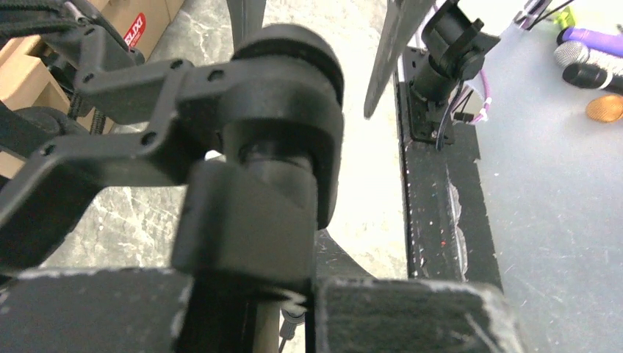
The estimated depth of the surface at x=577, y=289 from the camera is 41.5 centimetres.
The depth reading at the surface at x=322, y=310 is 3.3 centimetres.
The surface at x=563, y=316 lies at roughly 39.5 centimetres from the camera.
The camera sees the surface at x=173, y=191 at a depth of 38.6 centimetres.
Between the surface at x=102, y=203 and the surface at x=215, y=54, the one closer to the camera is the surface at x=102, y=203.
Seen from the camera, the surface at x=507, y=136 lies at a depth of 51.7 centimetres.
